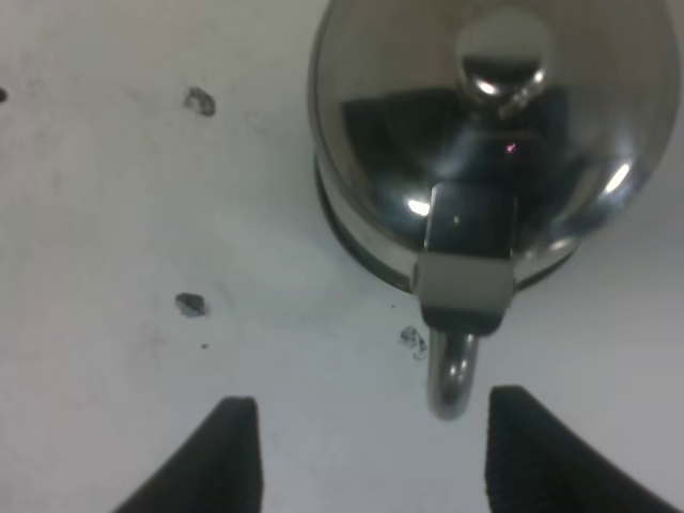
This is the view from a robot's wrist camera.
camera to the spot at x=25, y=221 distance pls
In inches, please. approx. 9 inches
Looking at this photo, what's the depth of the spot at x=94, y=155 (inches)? approx. 9 inches
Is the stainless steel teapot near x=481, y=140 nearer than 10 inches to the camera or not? yes
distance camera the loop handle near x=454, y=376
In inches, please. approx. 6 inches
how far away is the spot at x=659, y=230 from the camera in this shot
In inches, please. approx. 8 inches
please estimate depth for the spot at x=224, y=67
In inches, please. approx. 9 inches
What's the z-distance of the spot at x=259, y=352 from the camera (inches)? approx. 9 inches
